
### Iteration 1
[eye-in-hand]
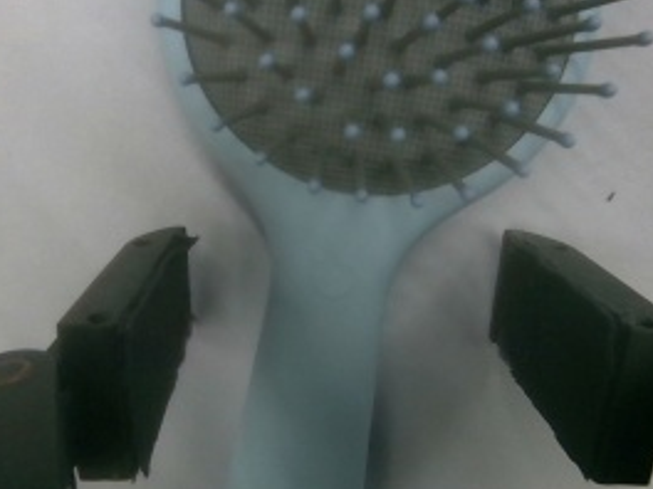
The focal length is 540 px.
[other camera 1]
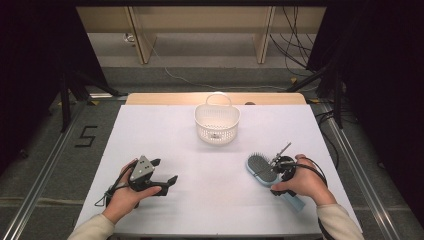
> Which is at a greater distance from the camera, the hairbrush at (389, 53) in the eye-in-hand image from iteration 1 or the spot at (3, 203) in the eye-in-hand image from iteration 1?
the spot at (3, 203) in the eye-in-hand image from iteration 1
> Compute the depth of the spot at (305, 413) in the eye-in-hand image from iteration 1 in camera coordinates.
approximately 8.9 cm

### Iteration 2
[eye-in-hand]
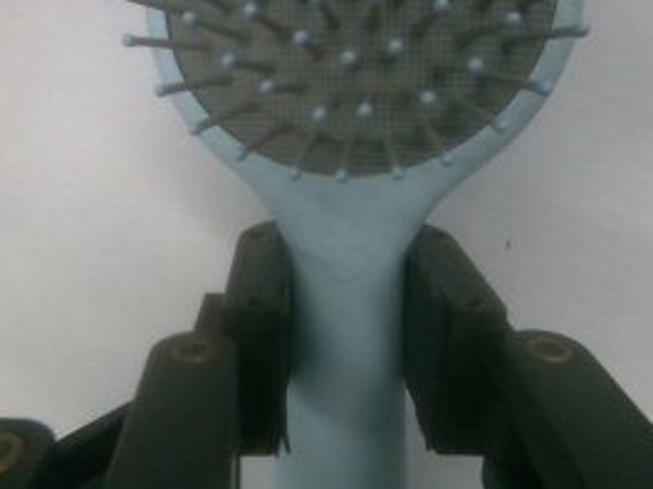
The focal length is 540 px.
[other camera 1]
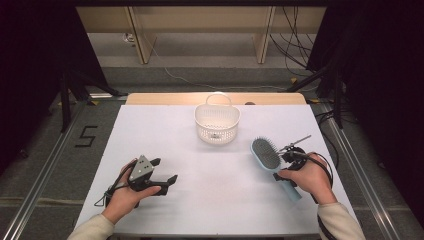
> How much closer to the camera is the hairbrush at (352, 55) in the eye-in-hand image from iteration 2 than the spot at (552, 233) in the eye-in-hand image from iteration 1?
4.6 cm
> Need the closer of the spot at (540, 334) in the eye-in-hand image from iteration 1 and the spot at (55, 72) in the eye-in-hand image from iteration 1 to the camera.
the spot at (540, 334) in the eye-in-hand image from iteration 1
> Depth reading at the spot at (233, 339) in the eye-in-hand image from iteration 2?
approximately 7.4 cm
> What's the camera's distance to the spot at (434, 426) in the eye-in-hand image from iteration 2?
approximately 7.9 cm
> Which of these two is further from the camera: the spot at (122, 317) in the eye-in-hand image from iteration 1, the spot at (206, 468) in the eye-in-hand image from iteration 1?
the spot at (206, 468) in the eye-in-hand image from iteration 1
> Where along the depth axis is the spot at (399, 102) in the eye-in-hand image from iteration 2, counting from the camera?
approximately 8.3 cm
